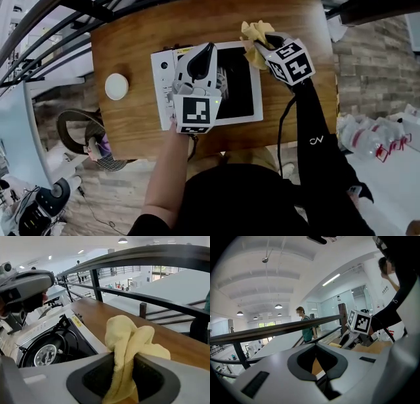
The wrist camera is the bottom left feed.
What's nearer the camera in this picture, the spot at pixel 138,298 or the cloth at 130,336?
=> The cloth at 130,336.
Is it the spot at pixel 75,304 or the spot at pixel 151,311 that's farther from the camera?
=> The spot at pixel 151,311.
What's the distance between the spot at pixel 151,311 and the cloth at 130,336?
=> 216.5 cm.
